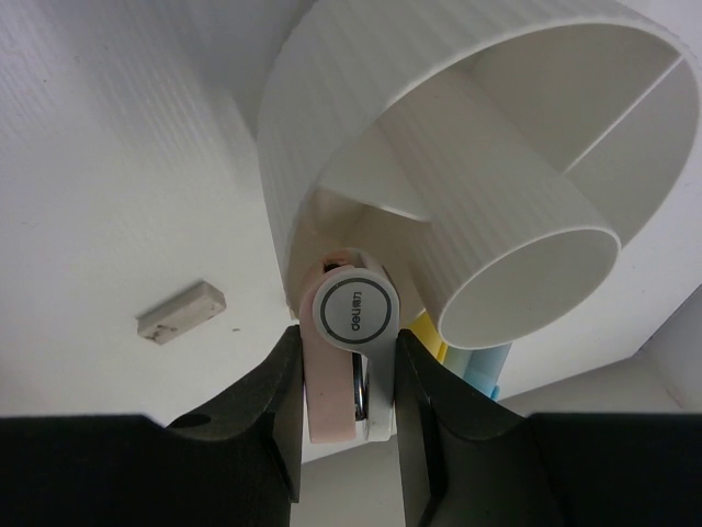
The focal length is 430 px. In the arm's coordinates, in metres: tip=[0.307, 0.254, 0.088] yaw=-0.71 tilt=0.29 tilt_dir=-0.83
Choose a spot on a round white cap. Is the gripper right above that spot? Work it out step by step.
Round white cap: pixel (353, 311)
Where the gripper would land: (350, 331)
Gap right in the image ≈ -0.002 m
Gap up in the image ≈ 0.027 m
Image right, in the arm's axes = (cos(yaw), sin(yaw)) = (cos(-0.71), sin(-0.71)) = (0.758, -0.652)
Image up, in the arm's axes = (-sin(yaw), cos(yaw)) = (0.652, 0.758)
Move = gap right · image right + gap up · image up = -0.002 · (0.758, -0.652) + 0.027 · (0.652, 0.758) = (0.016, 0.022) m
Goal = tip + move = (0.307, 0.254) + (0.016, 0.022) = (0.323, 0.276) m
Length of the move = √(0.016² + 0.022²) = 0.027 m
Lined up (within 0.02 m)? 0.027 ≥ 0.02, so no
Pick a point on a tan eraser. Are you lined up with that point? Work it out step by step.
Tan eraser: pixel (181, 313)
Where the gripper would land: (350, 331)
Gap right in the image ≈ -0.081 m
Gap up in the image ≈ -0.095 m (measured parallel to the ground, though from here the point appears above the landing spot)
Image right, in the arm's axes = (cos(yaw), sin(yaw)) = (cos(-0.71), sin(-0.71)) = (0.758, -0.652)
Image up, in the arm's axes = (-sin(yaw), cos(yaw)) = (0.652, 0.758)
Move = gap right · image right + gap up · image up = -0.081 · (0.758, -0.652) + (-0.095) · (0.652, 0.758) = (-0.123, -0.019) m
Goal = tip + move = (0.307, 0.254) + (-0.123, -0.019) = (0.184, 0.235) m
Length of the move = √((-0.123)² + (-0.019)²) = 0.124 m
Lined up (within 0.02 m)? 0.124 ≥ 0.02, so no
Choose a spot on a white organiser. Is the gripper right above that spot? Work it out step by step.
White organiser: pixel (362, 121)
Where the gripper would land: (350, 331)
Gap right in the image ≈ 0.007 m
Gap up in the image ≈ 0.072 m
Image right, in the arm's axes = (cos(yaw), sin(yaw)) = (cos(-0.71), sin(-0.71)) = (0.758, -0.652)
Image up, in the arm's axes = (-sin(yaw), cos(yaw)) = (0.652, 0.758)
Move = gap right · image right + gap up · image up = 0.007 · (0.758, -0.652) + 0.072 · (0.652, 0.758) = (0.052, 0.050) m
Goal = tip + move = (0.307, 0.254) + (0.052, 0.050) = (0.359, 0.304) m
Length of the move = √(0.052² + 0.050²) = 0.072 m
Lined up (within 0.02 m)? 0.072 ≥ 0.02, so no
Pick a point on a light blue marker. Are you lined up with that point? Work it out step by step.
Light blue marker: pixel (483, 362)
Where the gripper would land: (350, 331)
Gap right in the image ≈ 0.056 m
Gap up in the image ≈ -0.039 m
Image right, in the arm's axes = (cos(yaw), sin(yaw)) = (cos(-0.71), sin(-0.71)) = (0.758, -0.652)
Image up, in the arm's axes = (-sin(yaw), cos(yaw)) = (0.652, 0.758)
Move = gap right · image right + gap up · image up = 0.056 · (0.758, -0.652) + (-0.039) · (0.652, 0.758) = (0.017, -0.066) m
Goal = tip + move = (0.307, 0.254) + (0.017, -0.066) = (0.324, 0.188) m
Length of the move = √(0.017² + (-0.066)²) = 0.068 m
Lined up (within 0.02 m)? 0.068 ≥ 0.02, so no
